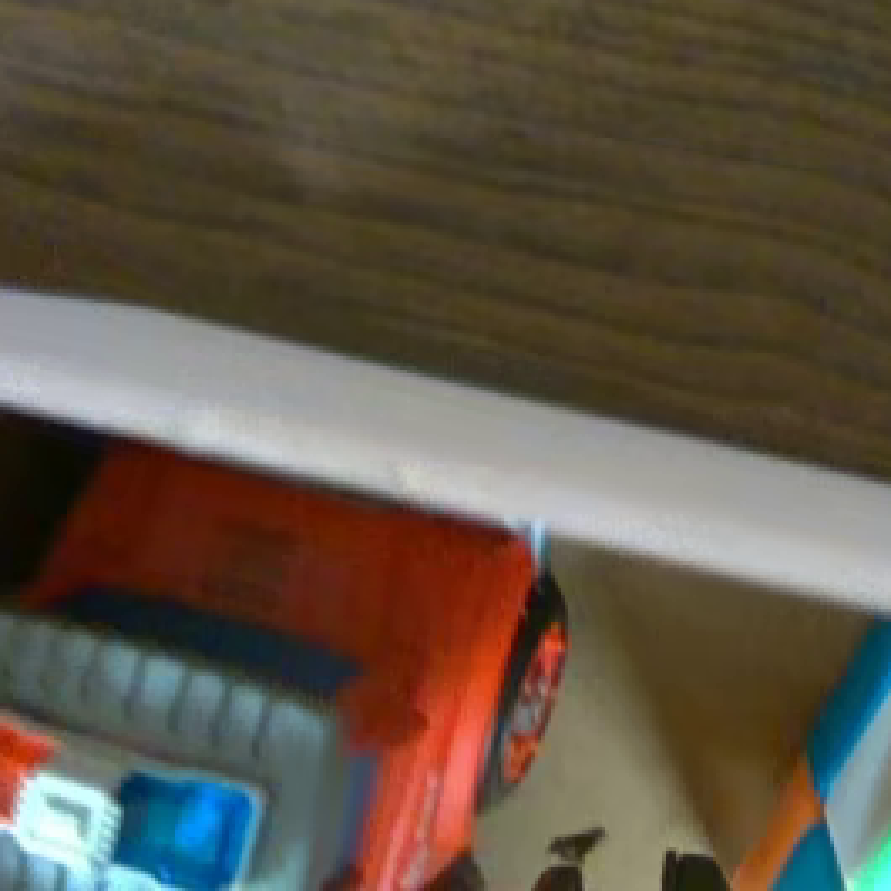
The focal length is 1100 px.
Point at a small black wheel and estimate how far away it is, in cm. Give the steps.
Location: (543, 633)
Edge pixels: (504, 800), (556, 584)
Size in pixels = √((556 - 504)² + (800 - 584)²) = 222 px
True size ≈ 2.9 cm
Distance from the camera = focal length · true size / size in pixels = 1100 · 2.9 / 222 = 14.4 cm
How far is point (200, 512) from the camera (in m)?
0.121
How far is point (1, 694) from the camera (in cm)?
10.0
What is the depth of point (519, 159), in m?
0.156
